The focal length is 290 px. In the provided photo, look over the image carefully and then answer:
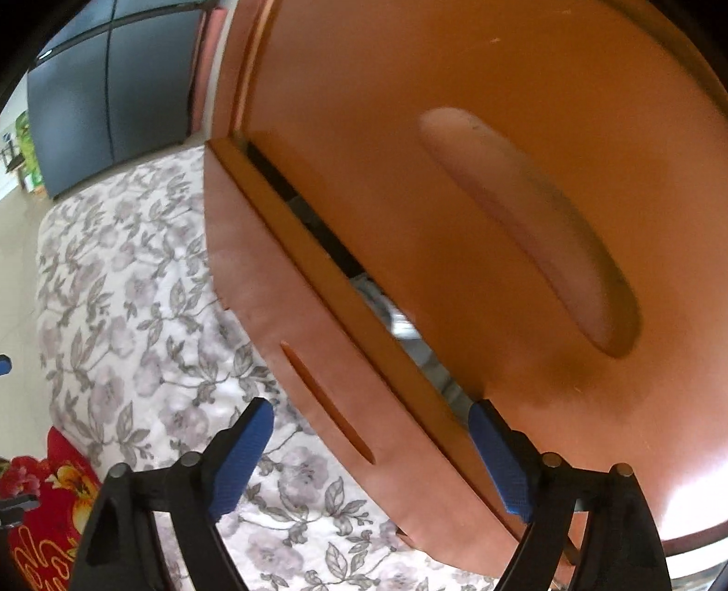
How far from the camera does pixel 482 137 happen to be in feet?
0.232

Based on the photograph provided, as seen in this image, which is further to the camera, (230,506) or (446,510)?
(446,510)

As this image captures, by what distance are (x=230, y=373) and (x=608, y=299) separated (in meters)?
0.376

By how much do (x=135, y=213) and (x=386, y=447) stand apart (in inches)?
22.55

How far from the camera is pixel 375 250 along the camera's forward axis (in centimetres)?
12.3

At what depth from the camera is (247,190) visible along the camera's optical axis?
0.472 feet

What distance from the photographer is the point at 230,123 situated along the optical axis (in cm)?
16.2

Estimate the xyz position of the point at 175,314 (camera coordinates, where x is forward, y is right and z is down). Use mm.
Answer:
(340, -269, 21)

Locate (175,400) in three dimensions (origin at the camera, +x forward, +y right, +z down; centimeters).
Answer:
(28.2, -24.0, 12.6)

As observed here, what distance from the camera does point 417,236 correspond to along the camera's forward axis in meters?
0.104

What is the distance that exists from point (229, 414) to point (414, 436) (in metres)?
0.282

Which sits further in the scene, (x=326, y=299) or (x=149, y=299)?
(x=149, y=299)

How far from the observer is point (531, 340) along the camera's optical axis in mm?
84

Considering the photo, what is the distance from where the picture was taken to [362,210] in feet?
0.392

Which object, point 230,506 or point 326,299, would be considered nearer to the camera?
point 230,506

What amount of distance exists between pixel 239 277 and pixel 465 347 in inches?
6.55

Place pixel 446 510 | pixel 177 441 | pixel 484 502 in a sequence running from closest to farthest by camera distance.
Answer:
pixel 484 502 → pixel 446 510 → pixel 177 441

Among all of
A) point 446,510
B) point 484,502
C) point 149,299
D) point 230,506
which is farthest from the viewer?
point 149,299

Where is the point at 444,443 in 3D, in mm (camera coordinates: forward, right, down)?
(105, 34, 62)

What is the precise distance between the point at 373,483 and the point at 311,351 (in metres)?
0.120

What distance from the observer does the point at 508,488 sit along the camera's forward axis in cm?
6.2

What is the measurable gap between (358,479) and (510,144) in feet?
0.798

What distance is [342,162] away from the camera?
0.116 m
